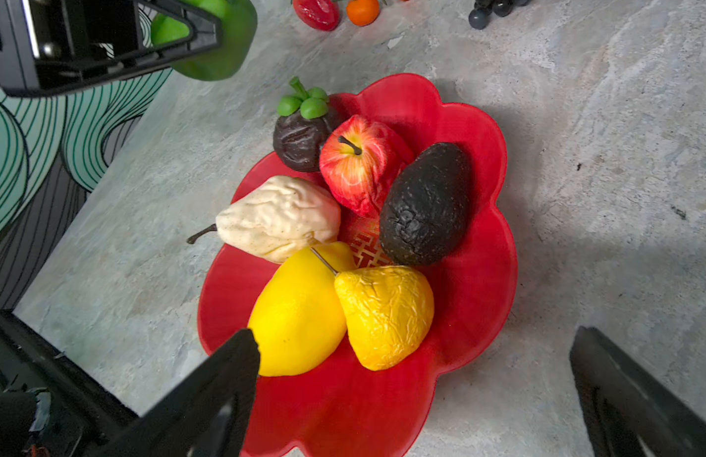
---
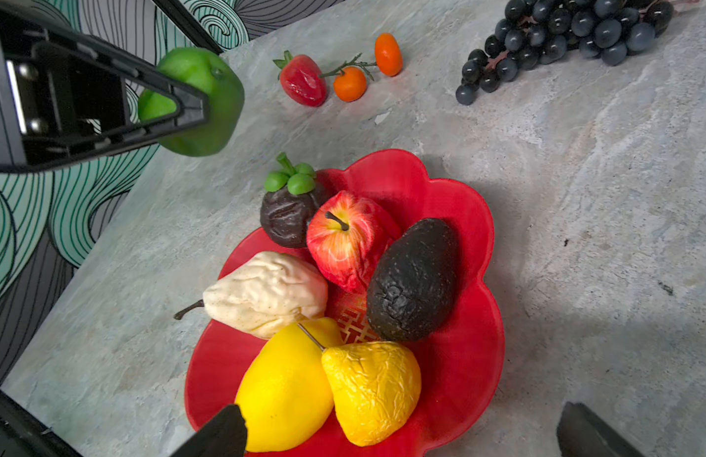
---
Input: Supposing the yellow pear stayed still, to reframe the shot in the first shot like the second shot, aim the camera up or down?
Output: up
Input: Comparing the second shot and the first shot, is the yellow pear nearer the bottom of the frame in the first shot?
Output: no
